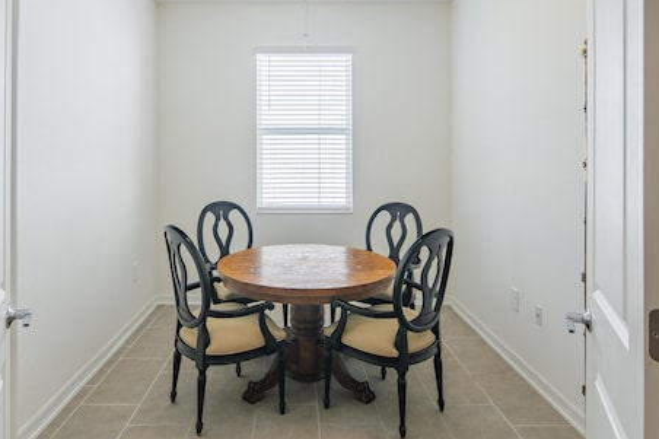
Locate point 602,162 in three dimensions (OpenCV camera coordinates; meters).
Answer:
(0.66, -0.14, 1.11)

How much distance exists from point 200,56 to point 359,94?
4.84 feet

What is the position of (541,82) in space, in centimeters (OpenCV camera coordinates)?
(122, -80, 259)

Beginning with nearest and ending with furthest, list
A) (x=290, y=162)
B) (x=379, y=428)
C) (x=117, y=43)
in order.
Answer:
(x=379, y=428) < (x=117, y=43) < (x=290, y=162)

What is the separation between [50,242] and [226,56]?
2.34 metres

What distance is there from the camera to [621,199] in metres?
0.95

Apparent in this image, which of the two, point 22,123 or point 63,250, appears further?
point 63,250

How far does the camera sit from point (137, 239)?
3.44m

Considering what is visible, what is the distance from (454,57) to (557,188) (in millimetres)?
1896

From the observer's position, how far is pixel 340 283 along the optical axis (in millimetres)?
2211

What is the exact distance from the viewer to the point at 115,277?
303 cm

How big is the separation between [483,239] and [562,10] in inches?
66.2

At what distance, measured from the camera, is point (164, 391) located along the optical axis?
2.46 meters

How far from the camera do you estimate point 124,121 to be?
3.09m

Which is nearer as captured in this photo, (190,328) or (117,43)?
(190,328)

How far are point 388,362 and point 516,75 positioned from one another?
6.52 feet

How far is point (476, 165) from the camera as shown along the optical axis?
354 cm

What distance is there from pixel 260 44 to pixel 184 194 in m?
1.52

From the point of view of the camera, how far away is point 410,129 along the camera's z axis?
401cm

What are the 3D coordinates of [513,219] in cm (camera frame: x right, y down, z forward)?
(120, -1, 299)

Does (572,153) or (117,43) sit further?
(117,43)

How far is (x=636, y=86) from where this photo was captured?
845mm

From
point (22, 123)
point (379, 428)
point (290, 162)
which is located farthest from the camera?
point (290, 162)
